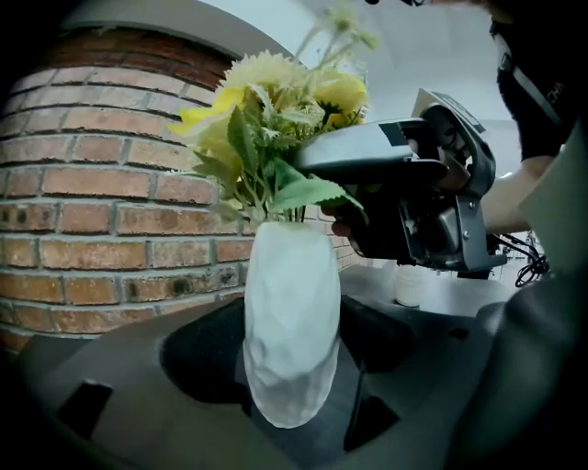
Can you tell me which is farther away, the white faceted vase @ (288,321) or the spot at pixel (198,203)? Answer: I'd go with the spot at pixel (198,203).
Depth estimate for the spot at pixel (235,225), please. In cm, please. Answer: Somewhere near 29.5 cm.
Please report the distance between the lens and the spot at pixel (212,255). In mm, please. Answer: 259 mm.
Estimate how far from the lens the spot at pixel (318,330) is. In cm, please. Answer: The spot at pixel (318,330) sits about 6.7 cm away.
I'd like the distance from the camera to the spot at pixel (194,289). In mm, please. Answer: 229 mm.
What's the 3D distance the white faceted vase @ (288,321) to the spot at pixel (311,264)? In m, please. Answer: Roughly 0.033 m in a straight line.
